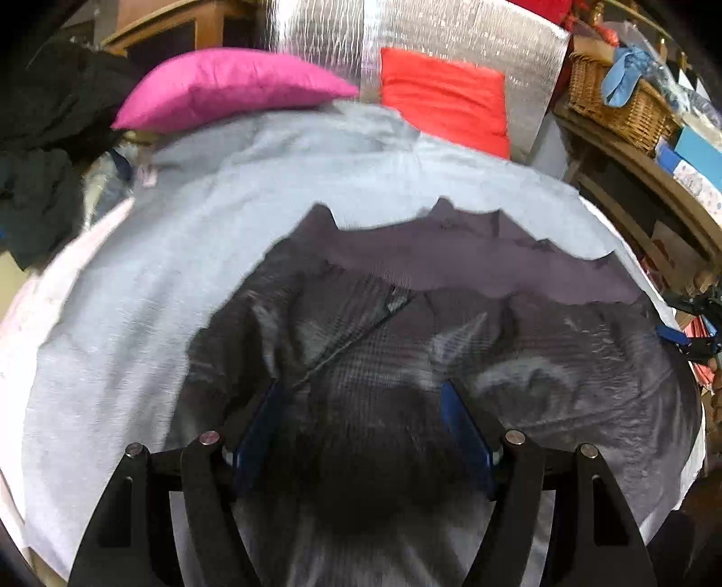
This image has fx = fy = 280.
- How far would I have to move to get from pixel x=488, y=252 to pixel x=276, y=213 in a straight line? I need it in meters. Format: JSON
- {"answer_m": 0.231}
- How far would I have to move to get from pixel x=538, y=144 to pixel x=555, y=219 in a straight line? I need it in meters. Format: JSON
- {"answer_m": 0.632}
- How far would I have to move to get from pixel x=253, y=277 to pixel x=594, y=268 in a straight line? I need it in meters. Format: JSON
- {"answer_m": 0.372}
- How much farther away does pixel x=488, y=252 sit than pixel x=253, y=277? I need it in meters. Format: JSON
- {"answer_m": 0.043}
- From this vantage point, how far off is pixel x=555, y=219? I need it in meters. Format: JSON
- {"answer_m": 0.394}
